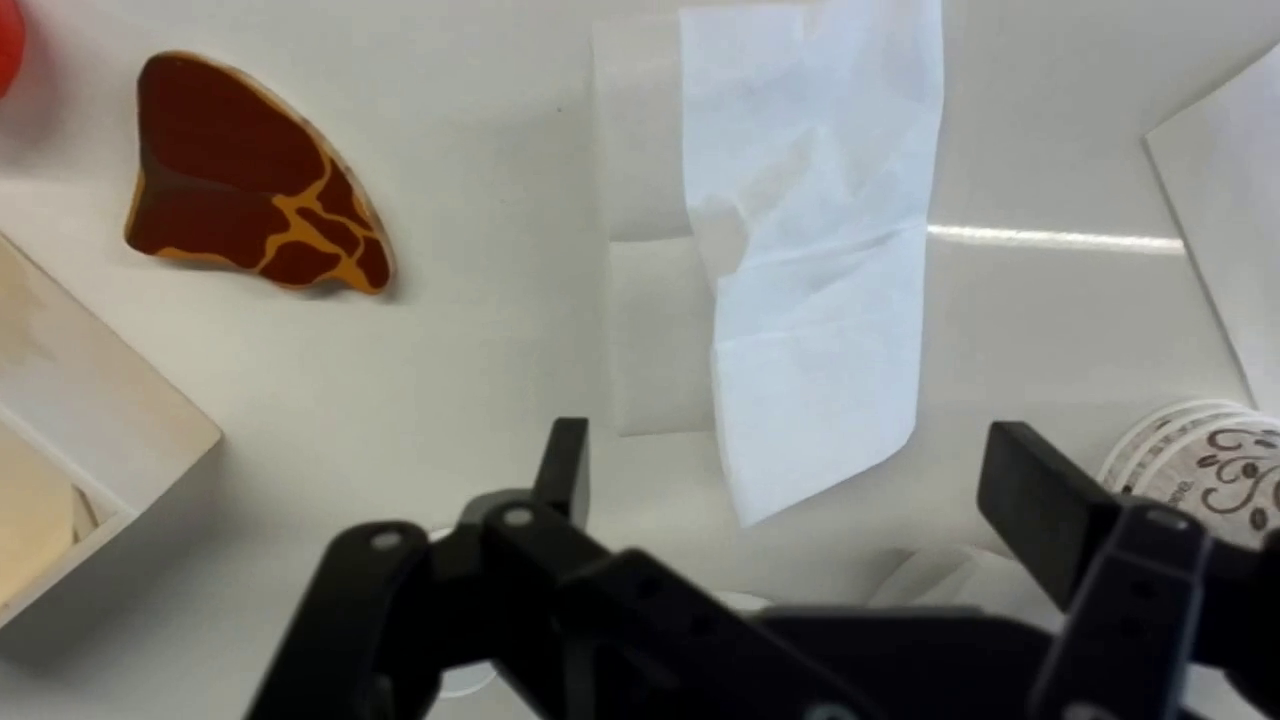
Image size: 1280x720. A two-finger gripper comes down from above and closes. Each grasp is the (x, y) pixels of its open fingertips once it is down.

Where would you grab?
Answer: [[267, 33], [288, 310]]

